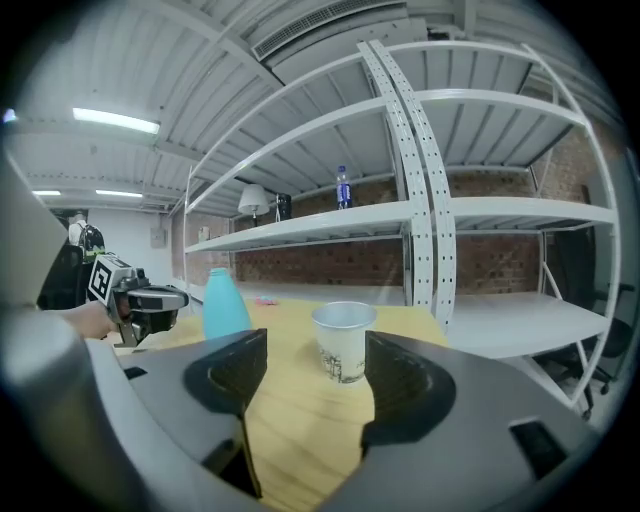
Guess how far the spot at pixel column 398, row 254 is from the lens. The depth is 95 centimeters.
How far off is the spot at pixel column 284, row 279 from whoever took this picture? That's 145 centimeters.
So which is further, the spot at pixel column 369, row 158 or the spot at pixel column 455, row 266? The spot at pixel column 369, row 158, I'd say.
Tell me whether the spot at pixel column 195, row 163 is closer to the camera than the spot at pixel column 410, row 278. (Y/N) N.
